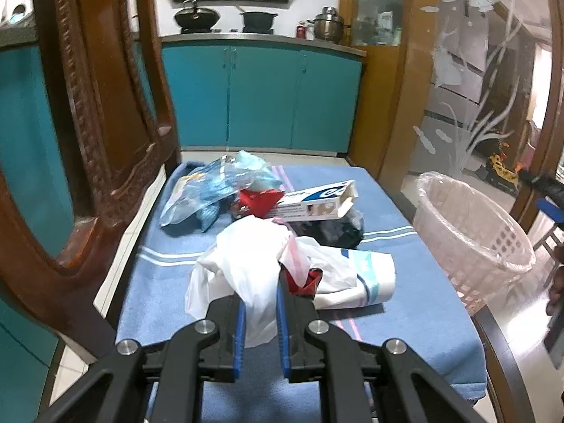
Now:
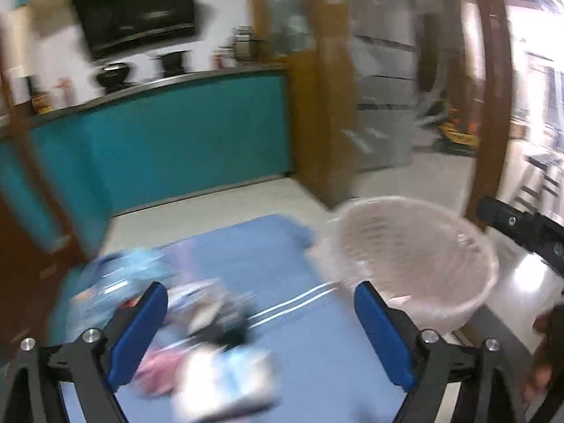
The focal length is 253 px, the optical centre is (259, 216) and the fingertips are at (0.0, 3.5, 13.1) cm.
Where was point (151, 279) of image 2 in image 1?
[265, 180]
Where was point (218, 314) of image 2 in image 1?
[348, 213]
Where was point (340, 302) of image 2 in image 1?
[424, 243]
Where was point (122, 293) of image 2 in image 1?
[239, 181]
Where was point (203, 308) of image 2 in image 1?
[343, 199]
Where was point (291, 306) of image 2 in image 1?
[388, 235]
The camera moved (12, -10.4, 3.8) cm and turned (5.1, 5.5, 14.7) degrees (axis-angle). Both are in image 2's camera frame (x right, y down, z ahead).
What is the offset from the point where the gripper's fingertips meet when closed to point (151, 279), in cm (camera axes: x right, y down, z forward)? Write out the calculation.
Same point in image 1: (265, 180)
Lens distortion: too large to triangulate
Estimated depth ~ 32.9 cm
Right of the camera ~ -15.4 cm
Down from the camera ~ 9.0 cm
Offset = (right, down, depth) - fingertips = (-15.4, 9.0, 32.9) - (0.0, 3.5, 13.1) = (-15.4, 5.5, 19.8) cm
Would closing now pinch that exact spot? no
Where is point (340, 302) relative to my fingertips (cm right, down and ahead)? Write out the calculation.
Same point in image 1: (424, 243)
Lens distortion: too large to triangulate
Estimated depth ~ 30.6 cm
Right of the camera ~ 10.5 cm
Down from the camera ~ 11.3 cm
Offset = (right, down, depth) - fingertips = (10.5, 11.3, 30.6) - (0.0, 3.5, 13.1) = (10.5, 7.8, 17.5) cm
Would closing now pinch that exact spot? no
